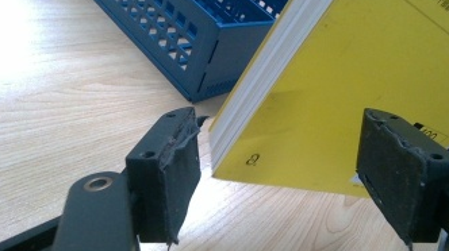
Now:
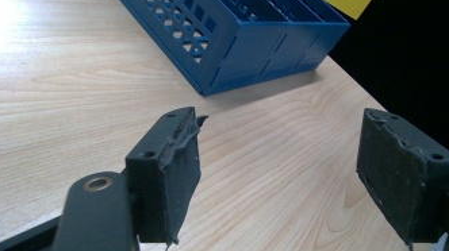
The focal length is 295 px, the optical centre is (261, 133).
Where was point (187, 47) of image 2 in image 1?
[172, 55]
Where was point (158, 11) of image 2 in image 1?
[143, 21]
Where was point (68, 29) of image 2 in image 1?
[53, 46]
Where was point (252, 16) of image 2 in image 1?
[239, 18]
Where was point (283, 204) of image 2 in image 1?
[278, 207]
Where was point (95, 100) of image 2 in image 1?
[80, 115]
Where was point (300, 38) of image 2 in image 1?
hidden
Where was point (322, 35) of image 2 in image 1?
hidden
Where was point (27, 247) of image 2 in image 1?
on the gripper
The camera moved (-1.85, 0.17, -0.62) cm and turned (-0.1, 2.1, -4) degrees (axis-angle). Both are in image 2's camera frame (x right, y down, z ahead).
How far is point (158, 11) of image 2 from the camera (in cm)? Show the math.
In image 1: (143, 21)
Lens distortion: small
With the camera's turn undone = (143, 21) rotated by (0.1, -2.1, 4) degrees = (138, 10)
Parallax in x = 138 - 158 = -20 px
Pixels from centre = 138 - 261 = -123 px
Depth = (focal length · move right - pixels from centre · move ahead) / parallax = (295 · (-1.85) - (-123) · (-0.62)) / (-20) = (-545.75 - 76.26) / (-20) = -622.01 / (-20) = 31.1 cm
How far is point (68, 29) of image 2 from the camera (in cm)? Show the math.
In image 1: (53, 46)
Lens distortion: small
With the camera's turn undone = (53, 46) rotated by (0.1, -2.1, 4) degrees = (43, 28)
Parallax in x = 43 - 68 = -25 px
Pixels from centre = 43 - 261 = -218 px
Depth = (focal length · move right - pixels from centre · move ahead) / parallax = (295 · (-1.85) - (-218) · (-0.62)) / (-25) = (-545.75 - 135.16) / (-25) = -680.91 / (-25) = 27.2 cm
